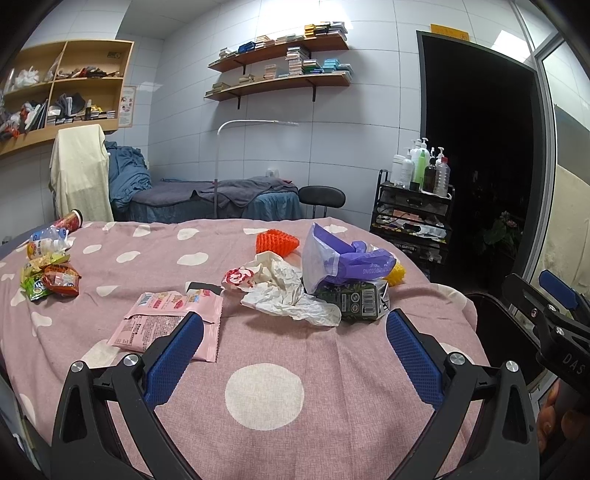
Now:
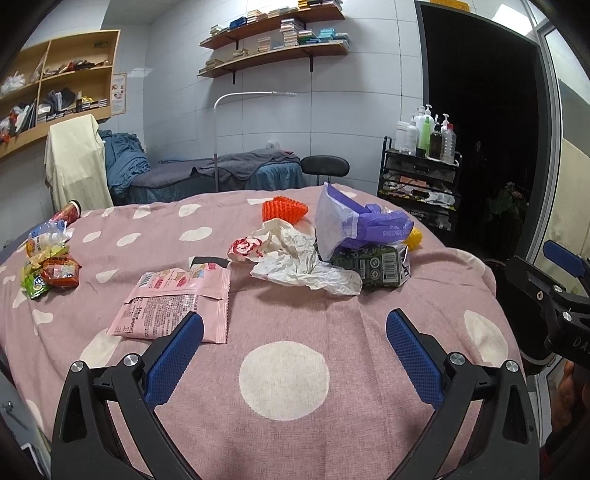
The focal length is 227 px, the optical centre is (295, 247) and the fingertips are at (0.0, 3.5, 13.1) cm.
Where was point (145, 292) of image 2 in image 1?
[145, 311]
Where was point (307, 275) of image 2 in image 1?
[291, 307]
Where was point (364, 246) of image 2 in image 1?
[346, 281]
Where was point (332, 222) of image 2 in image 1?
[316, 261]
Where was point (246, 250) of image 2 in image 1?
[238, 281]
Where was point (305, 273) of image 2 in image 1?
[289, 304]
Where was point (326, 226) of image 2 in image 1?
[310, 264]
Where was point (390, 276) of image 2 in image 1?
[368, 310]
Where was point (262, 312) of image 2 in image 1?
[249, 338]
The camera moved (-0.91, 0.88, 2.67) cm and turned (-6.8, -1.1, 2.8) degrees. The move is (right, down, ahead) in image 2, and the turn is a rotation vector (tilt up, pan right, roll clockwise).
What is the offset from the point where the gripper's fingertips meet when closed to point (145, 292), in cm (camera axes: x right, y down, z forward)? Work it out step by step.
Same point in image 1: (145, 311)
Lens distortion: too large to triangulate
Depth ~ 20.3 cm
Right of the camera ~ -16.2 cm
Down from the camera ~ 4.9 cm
Offset = (right, down, depth) - fingertips = (-16.2, 4.9, 20.3) - (0.0, 3.5, 13.1) = (-16.2, 1.4, 7.2) cm
Between the fingers? no
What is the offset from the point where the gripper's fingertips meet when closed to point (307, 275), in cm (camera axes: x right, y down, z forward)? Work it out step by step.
Same point in image 1: (291, 307)
Lens distortion: small
Corrected for the turn = (291, 307) rotated by (6.8, 1.1, -2.8) degrees = (298, 279)
Parallax in x = 298 - 307 = -9 px, too small to triangulate
Depth ~ 22.0 cm
Right of the camera = (x - centre x) * depth / focal length = (307 - 295) * 22.0 / 227 = 1.2 cm
Down from the camera = (y - centre y) * depth / focal length = (275 - 247) * 22.0 / 227 = 2.7 cm
Offset = (right, down, depth) - fingertips = (1.2, 2.7, 22.0) - (0.0, 3.5, 13.1) = (1.2, -0.8, 8.9) cm
Between the fingers? no
